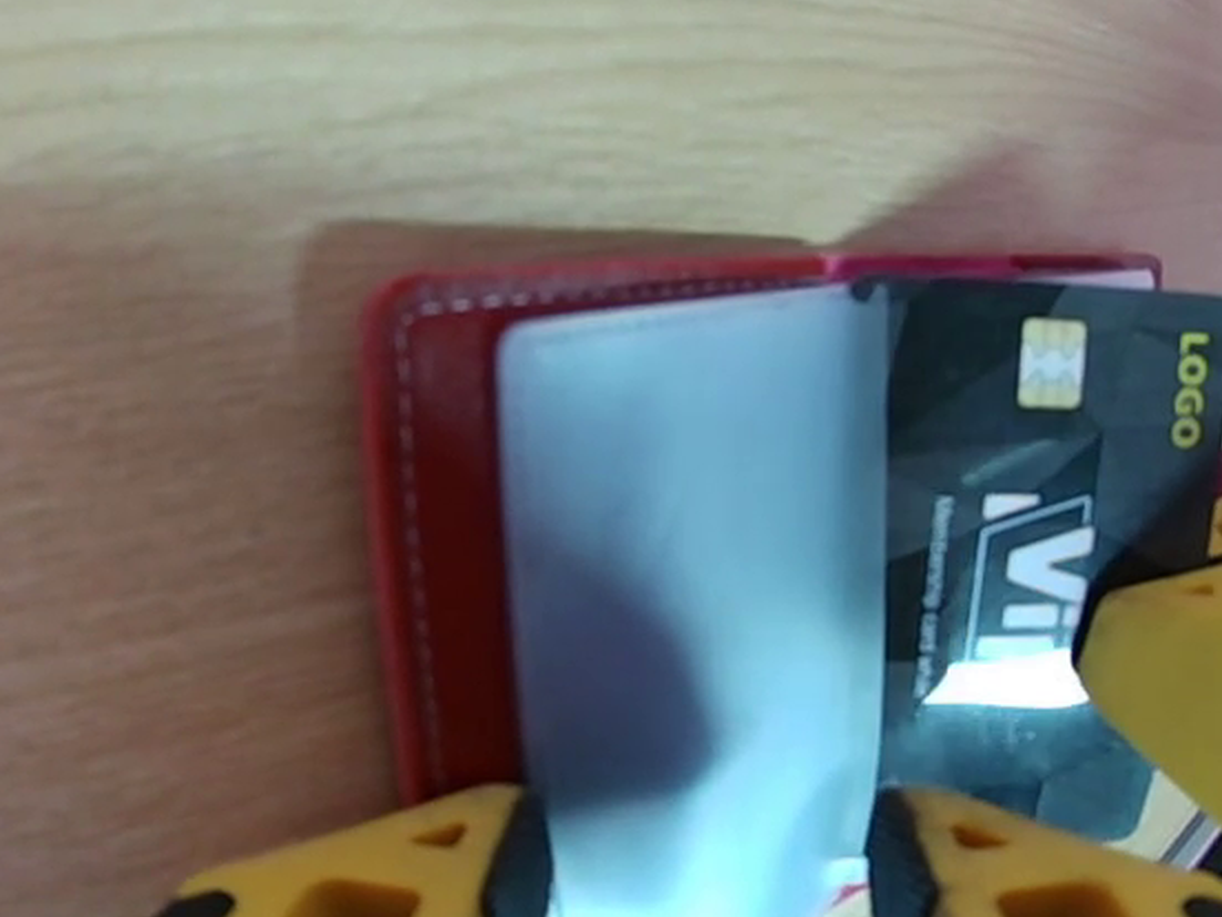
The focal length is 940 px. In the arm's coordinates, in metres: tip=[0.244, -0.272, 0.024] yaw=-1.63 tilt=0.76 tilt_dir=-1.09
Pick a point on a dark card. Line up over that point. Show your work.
Dark card: at (1054, 413)
Spot straight below the gripper: (649, 786)
Offset right in the picture ~ 0.051 m
Offset up in the picture ~ 0.039 m
Picture right, in the arm's axes = (cos(yaw), sin(yaw)) = (cos(-1.63), sin(-1.63)) = (-0.059, -0.998)
Picture up, in the arm's axes = (-sin(yaw), cos(yaw)) = (0.998, -0.059)
Move = offset right * picture right + offset up * picture up = 0.051 * (-0.059, -0.998) + 0.039 * (0.998, -0.059) = (0.036, -0.053) m
Target = tip + move = (0.244, -0.272) + (0.036, -0.053) = (0.280, -0.325) m
Length of the move = sqrt(0.036**2 + (-0.053)**2) = 0.064 m
Already lined up (within 0.02 m)? 0.064 >= 0.02, so no
